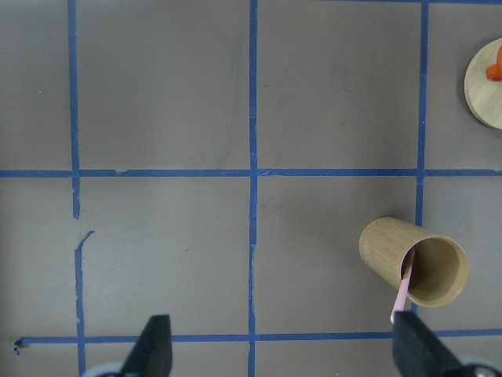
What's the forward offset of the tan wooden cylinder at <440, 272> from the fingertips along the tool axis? Approximately 27.0 cm.
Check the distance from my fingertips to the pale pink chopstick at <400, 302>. Approximately 22.8 cm.
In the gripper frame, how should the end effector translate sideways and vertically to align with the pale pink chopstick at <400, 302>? Right by 12.7 cm, down by 7.0 cm.
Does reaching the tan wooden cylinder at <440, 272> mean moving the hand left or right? Right.
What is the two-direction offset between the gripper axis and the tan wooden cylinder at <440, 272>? Right by 21.2 cm, down by 7.3 cm.
